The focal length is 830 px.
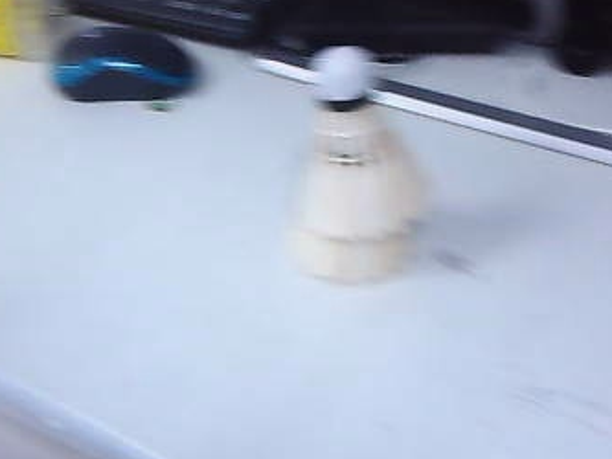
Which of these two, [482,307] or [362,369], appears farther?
[482,307]

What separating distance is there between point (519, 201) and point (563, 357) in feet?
0.385

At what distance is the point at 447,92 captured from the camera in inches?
22.10

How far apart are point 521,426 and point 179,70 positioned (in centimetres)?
32.7

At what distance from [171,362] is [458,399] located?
0.416 ft

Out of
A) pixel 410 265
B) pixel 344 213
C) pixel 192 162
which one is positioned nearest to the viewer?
pixel 344 213

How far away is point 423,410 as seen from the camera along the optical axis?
35.2cm

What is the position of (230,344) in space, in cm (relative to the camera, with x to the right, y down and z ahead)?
(-3.5, 5.3, 38.2)

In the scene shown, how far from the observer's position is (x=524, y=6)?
59.3 centimetres

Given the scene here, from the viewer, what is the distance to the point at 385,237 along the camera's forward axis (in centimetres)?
39.8

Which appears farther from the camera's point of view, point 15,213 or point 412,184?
point 15,213

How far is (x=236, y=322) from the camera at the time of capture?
39.4 centimetres

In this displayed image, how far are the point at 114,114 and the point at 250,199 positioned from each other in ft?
0.425

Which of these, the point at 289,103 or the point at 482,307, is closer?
the point at 482,307

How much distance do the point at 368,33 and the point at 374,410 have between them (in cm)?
31.8

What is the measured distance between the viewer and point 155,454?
335mm

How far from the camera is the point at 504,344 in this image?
1.252 ft

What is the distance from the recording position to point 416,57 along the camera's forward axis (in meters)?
0.598

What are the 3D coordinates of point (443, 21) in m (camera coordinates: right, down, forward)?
(0.096, -0.145, 0.587)

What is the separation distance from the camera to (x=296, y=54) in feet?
1.928

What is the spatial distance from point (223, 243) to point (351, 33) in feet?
0.725

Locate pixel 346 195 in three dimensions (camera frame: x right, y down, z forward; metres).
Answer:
(0.019, -0.016, 0.387)

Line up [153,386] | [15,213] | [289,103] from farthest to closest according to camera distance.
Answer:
1. [289,103]
2. [15,213]
3. [153,386]
